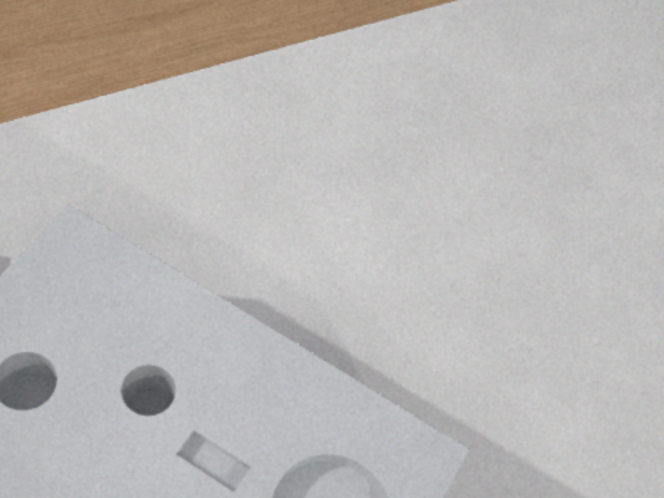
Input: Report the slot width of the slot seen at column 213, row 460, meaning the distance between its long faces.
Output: 1.0 cm
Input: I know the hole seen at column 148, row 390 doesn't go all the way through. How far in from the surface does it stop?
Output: 2.4 cm
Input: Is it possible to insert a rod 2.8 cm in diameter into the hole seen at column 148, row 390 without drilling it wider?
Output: nope
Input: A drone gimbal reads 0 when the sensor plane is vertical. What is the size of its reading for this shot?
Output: 58°
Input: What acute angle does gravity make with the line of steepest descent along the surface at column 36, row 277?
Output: 90°
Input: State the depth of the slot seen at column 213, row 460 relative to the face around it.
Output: 0.4 cm
